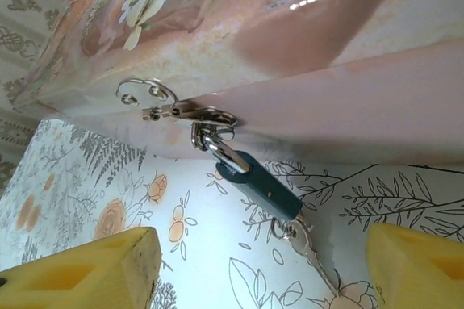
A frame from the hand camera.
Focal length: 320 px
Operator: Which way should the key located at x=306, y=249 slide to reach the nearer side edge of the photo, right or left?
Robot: right
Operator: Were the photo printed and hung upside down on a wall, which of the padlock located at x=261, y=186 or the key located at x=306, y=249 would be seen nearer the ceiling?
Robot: the key
